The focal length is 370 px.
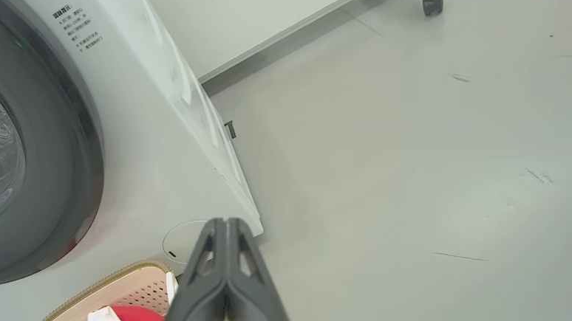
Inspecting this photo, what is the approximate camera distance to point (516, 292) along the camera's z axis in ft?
1.493

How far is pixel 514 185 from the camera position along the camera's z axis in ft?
1.843

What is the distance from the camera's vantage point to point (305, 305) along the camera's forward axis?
529 mm

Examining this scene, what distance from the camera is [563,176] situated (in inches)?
21.48

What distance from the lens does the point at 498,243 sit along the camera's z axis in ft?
1.664

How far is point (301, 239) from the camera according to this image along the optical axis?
613mm

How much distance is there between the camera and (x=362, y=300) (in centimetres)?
50.8

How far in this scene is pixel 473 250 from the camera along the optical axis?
1.675 ft

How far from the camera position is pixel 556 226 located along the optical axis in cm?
49.7
